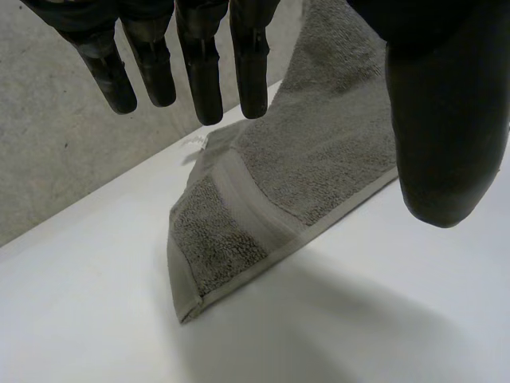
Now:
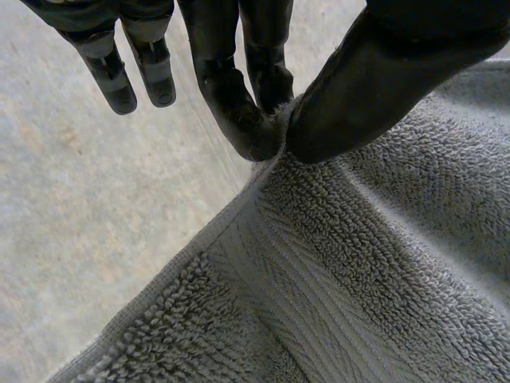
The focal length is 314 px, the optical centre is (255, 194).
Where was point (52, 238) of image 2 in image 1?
out of view
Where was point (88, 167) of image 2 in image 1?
out of view
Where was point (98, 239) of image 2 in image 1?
out of view
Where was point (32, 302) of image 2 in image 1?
out of view
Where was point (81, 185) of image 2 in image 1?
out of view
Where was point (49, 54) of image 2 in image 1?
out of view
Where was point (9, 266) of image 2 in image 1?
out of view
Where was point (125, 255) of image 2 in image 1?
[7, 130]
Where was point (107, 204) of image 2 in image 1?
out of view
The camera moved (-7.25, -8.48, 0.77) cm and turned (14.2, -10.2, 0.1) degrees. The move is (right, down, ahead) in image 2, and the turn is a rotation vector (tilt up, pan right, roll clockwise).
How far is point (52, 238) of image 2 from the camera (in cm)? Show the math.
Same point in image 1: out of view, so can't triangulate
Depth by eye ≈ 56.2 cm
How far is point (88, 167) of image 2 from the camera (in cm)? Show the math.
Same point in image 1: out of view, so can't triangulate
Depth by eye ≈ 58.4 cm
